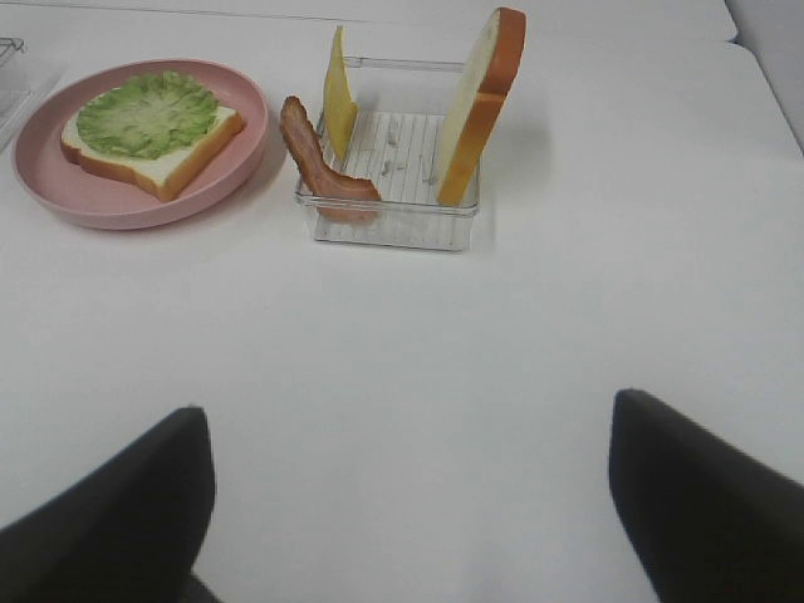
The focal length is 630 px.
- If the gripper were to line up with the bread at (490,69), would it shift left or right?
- Right
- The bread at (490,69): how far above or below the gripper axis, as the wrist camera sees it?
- Up 5.2 centimetres
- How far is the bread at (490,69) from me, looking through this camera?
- 42.0 centimetres
